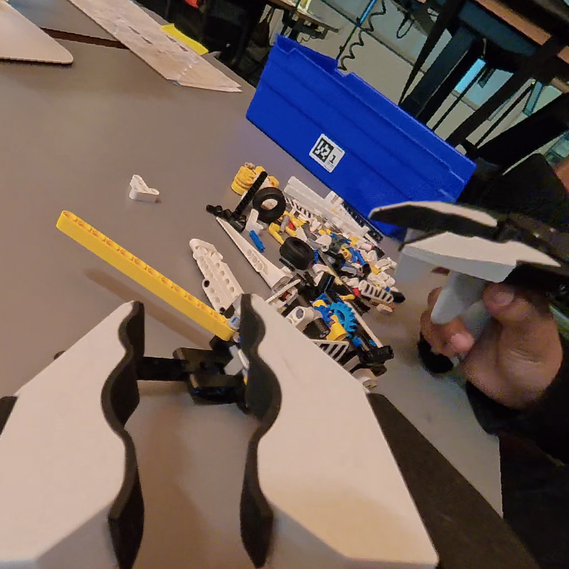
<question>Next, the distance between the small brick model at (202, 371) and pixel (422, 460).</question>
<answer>5.8 in.</answer>
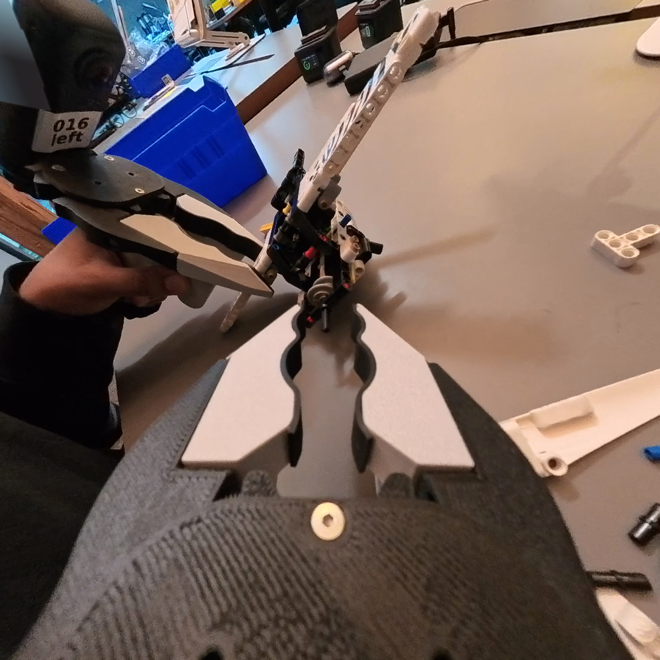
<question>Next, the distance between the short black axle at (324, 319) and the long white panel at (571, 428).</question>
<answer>5.1 in.</answer>
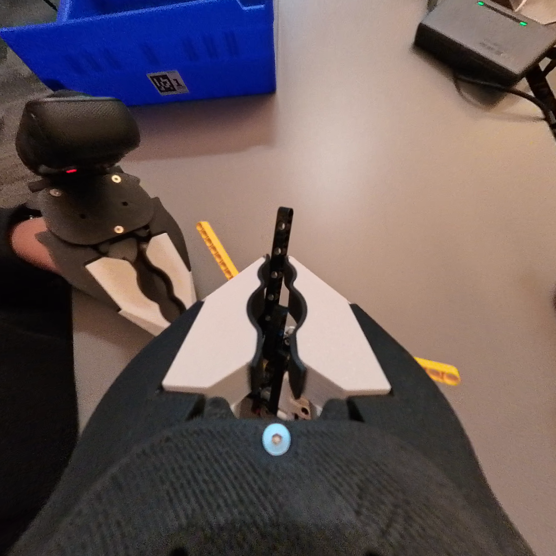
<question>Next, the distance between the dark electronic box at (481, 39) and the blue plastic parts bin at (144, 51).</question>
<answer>14.4 in.</answer>
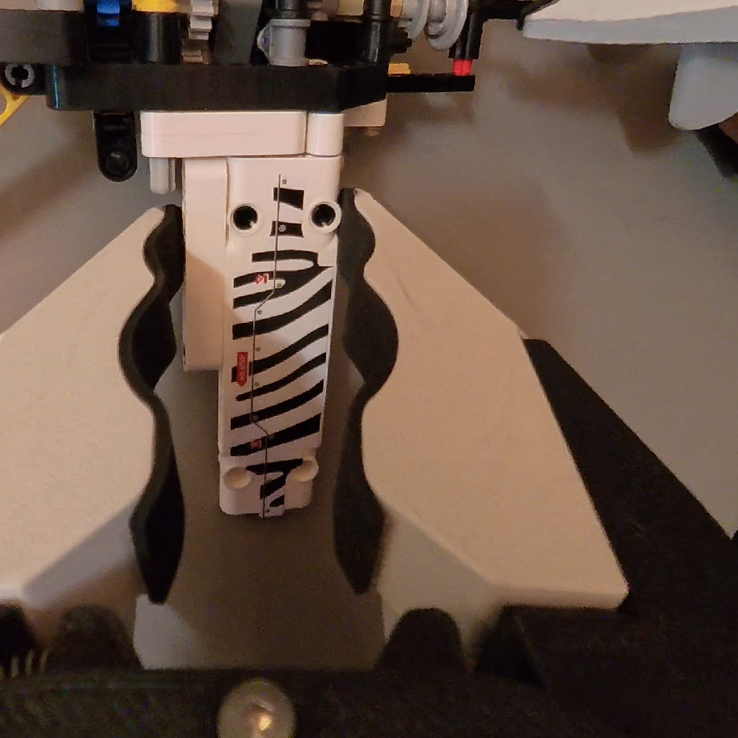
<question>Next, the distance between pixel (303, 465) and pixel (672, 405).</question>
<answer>5.8 in.</answer>
